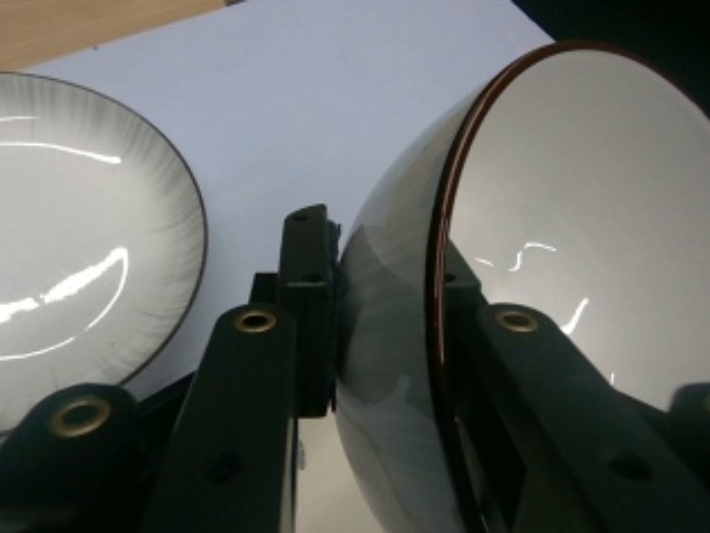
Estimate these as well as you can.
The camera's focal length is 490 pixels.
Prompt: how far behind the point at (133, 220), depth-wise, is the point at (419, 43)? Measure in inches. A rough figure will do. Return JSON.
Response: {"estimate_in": 7}

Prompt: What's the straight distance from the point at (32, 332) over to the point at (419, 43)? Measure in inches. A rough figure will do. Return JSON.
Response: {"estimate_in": 14}

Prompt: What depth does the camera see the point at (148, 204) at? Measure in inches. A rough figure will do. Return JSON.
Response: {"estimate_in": 10}

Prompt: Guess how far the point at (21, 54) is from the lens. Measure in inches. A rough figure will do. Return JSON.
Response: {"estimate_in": 12}

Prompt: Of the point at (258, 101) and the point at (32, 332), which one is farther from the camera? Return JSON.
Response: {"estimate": "point at (258, 101)"}

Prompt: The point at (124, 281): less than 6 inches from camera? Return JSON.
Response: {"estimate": false}

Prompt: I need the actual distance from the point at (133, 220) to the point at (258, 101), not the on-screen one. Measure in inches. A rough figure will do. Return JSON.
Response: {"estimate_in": 5}

